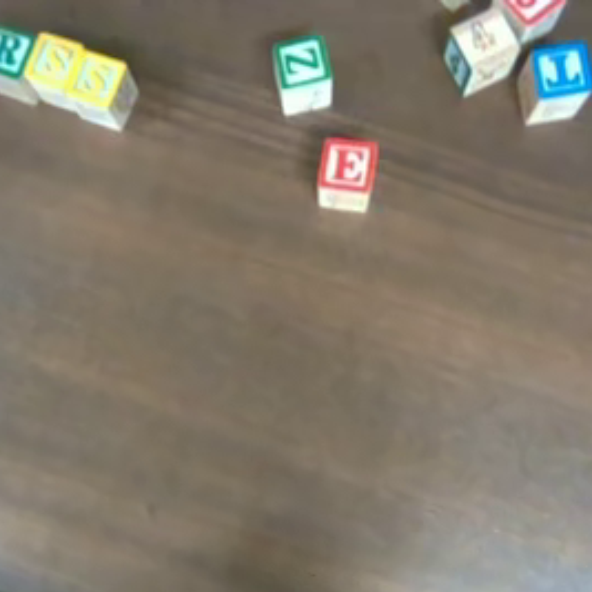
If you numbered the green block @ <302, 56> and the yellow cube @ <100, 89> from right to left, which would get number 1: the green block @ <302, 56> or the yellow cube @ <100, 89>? the green block
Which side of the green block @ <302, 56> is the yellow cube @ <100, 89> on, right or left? left
